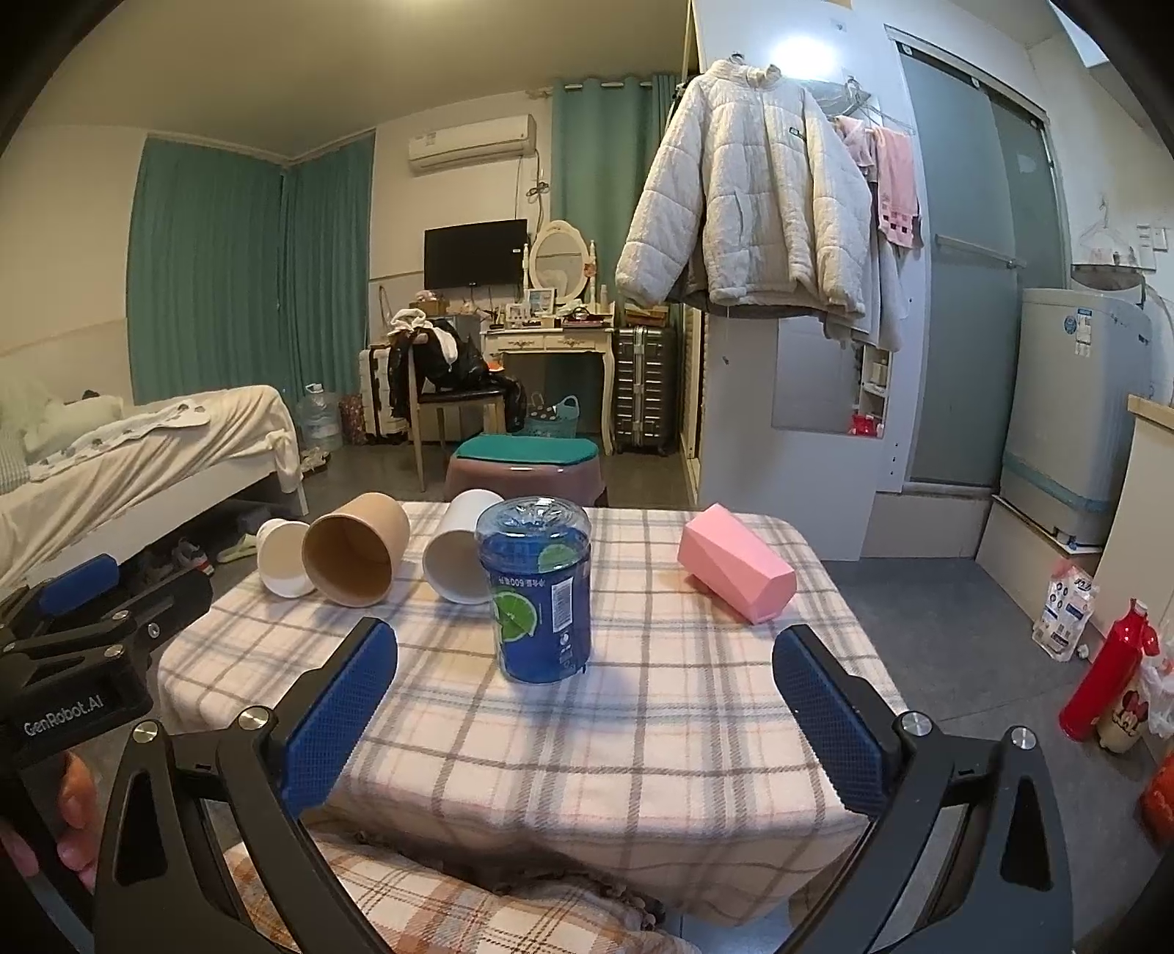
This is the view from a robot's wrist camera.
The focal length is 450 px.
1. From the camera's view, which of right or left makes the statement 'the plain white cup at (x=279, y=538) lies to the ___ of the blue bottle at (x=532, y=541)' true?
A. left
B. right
A
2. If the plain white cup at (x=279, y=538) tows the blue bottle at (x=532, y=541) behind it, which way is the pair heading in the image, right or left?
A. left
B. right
A
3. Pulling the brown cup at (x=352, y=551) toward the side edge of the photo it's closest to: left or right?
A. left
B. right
A
